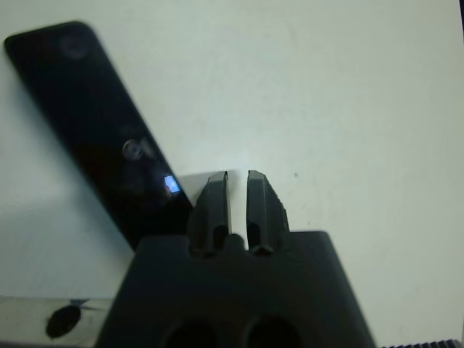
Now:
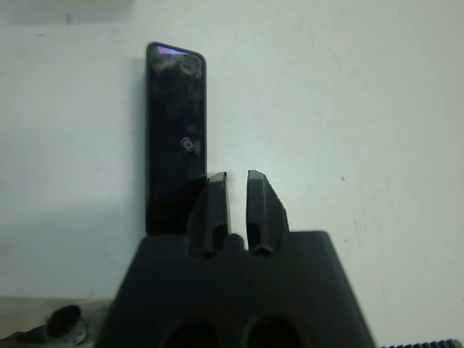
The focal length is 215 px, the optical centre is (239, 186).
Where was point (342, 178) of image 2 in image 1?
[295, 174]
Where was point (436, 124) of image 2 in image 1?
[402, 113]
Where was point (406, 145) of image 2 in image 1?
[368, 136]
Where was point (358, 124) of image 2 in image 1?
[317, 112]
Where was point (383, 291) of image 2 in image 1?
hidden
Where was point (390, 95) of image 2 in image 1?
[355, 79]
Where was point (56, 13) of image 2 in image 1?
out of view
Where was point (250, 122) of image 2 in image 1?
[177, 107]
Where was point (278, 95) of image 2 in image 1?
[217, 73]
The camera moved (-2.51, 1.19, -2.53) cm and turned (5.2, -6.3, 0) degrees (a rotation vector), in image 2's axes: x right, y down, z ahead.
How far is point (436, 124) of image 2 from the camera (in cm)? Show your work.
Match in image 1: (402, 113)
Lens distortion: small
Corrected for the turn = (402, 113) rotated by (-5.2, 6.3, 0) degrees = (437, 128)
Shift in y = 128 - 124 = 4 px, too small to triangulate
Depth by eye ~ 23.3 cm
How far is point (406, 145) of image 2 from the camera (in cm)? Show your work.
Match in image 1: (368, 136)
Lens distortion: small
Corrected for the turn = (368, 136) rotated by (-5.2, 6.3, 0) degrees = (400, 153)
Shift in y = 153 - 145 = 8 px, too small to triangulate
Depth by eye ~ 20.7 cm
